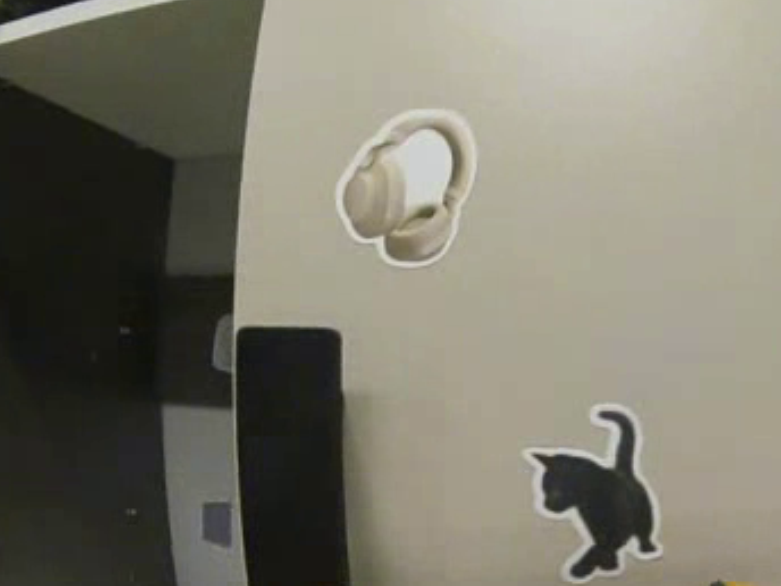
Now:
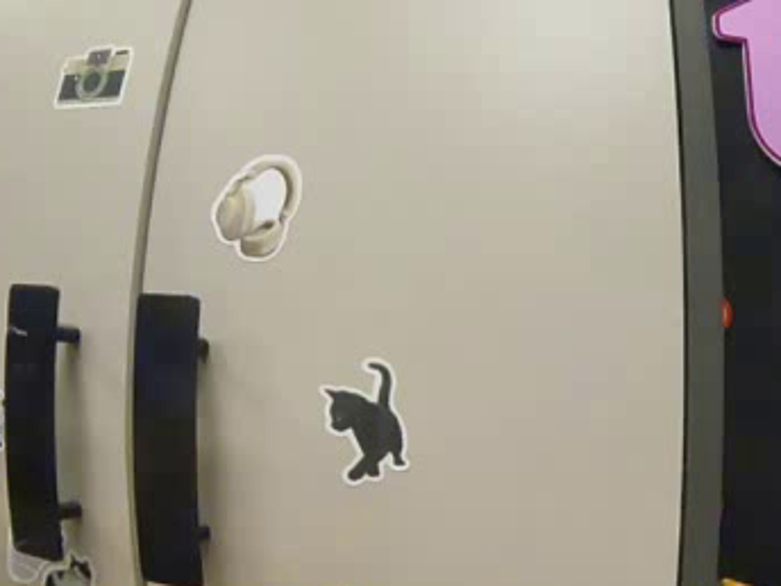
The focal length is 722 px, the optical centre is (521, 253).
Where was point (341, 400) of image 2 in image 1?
[558, 468]
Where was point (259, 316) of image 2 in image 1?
[427, 350]
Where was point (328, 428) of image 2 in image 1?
[539, 508]
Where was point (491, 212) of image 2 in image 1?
[762, 184]
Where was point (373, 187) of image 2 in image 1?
[588, 152]
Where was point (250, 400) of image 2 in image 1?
[419, 467]
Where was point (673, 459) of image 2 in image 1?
out of view
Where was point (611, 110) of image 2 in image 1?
out of view
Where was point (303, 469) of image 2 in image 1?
[502, 560]
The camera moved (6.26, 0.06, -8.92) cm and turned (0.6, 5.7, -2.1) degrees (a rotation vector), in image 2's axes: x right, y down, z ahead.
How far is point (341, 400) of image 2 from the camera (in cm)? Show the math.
In image 1: (558, 468)
Lens distortion: too large to triangulate
Depth by eye ≈ 28.3 cm
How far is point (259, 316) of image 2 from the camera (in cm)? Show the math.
In image 1: (427, 350)
Lens distortion: too large to triangulate
Depth by eye ≈ 29.2 cm
